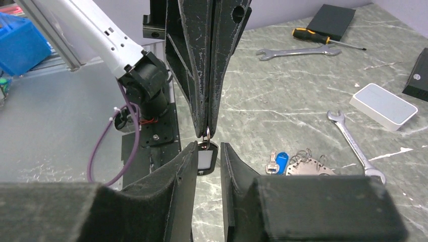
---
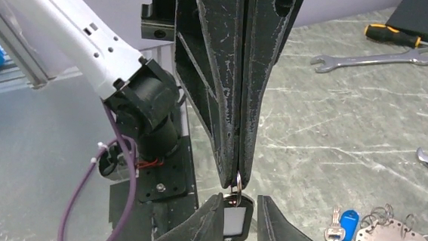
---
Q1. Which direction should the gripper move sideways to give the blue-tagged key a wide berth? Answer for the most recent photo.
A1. Left

